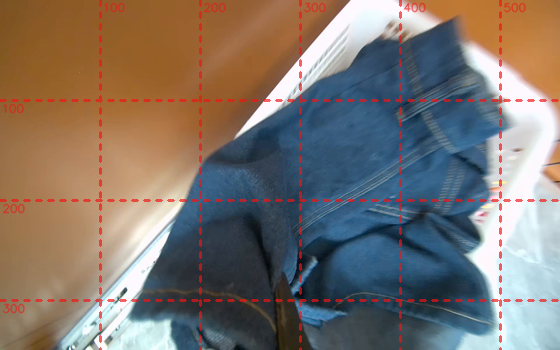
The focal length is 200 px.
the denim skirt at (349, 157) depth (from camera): 23 cm
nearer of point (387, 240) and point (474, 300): point (474, 300)
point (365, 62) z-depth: 23 cm
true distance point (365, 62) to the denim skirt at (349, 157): 10 cm
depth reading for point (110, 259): 30 cm
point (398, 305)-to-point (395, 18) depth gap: 4 cm
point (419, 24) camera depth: 24 cm
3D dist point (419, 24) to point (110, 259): 52 cm
